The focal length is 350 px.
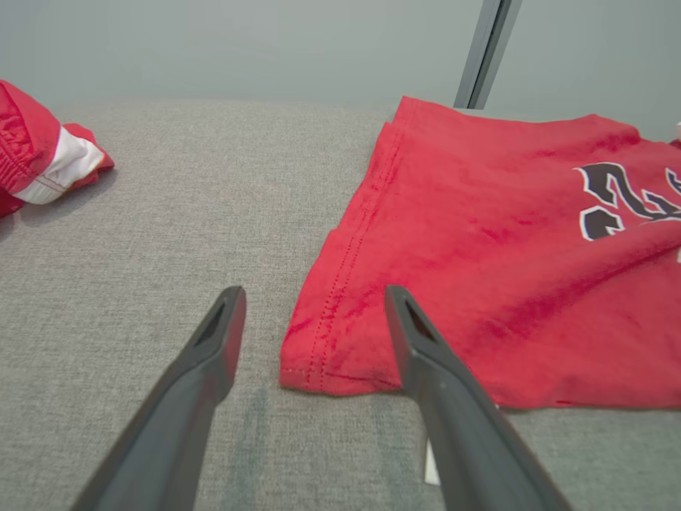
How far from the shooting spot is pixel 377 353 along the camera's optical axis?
5.58 inches

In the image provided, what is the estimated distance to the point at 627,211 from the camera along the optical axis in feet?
0.745

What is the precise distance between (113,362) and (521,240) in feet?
0.690

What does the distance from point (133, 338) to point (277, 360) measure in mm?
64

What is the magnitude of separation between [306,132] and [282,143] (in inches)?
1.17

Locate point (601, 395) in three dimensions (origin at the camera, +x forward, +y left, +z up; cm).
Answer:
(14.4, -10.4, -5.6)

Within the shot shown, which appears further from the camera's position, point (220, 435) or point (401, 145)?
point (401, 145)

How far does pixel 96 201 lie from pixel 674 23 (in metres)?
0.893

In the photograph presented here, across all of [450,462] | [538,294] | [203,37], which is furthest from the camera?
[203,37]

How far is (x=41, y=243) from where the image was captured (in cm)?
18.1

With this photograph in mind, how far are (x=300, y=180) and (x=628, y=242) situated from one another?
0.624 feet

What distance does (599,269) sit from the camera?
17.8 cm

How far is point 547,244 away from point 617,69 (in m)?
0.675

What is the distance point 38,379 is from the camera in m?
0.132

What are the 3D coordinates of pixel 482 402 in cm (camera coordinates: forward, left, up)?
(6.8, -2.7, -2.8)

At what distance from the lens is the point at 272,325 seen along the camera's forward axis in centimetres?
15.7

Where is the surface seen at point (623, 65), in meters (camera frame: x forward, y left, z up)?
(0.630, -0.513, 0.344)

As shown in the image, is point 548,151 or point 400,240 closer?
point 400,240

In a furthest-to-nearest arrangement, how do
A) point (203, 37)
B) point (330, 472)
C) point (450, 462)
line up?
point (203, 37) > point (330, 472) > point (450, 462)

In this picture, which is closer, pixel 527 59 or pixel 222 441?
pixel 222 441

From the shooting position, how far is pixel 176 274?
6.77 inches

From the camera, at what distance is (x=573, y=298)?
0.172 m

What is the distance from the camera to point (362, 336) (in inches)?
5.70
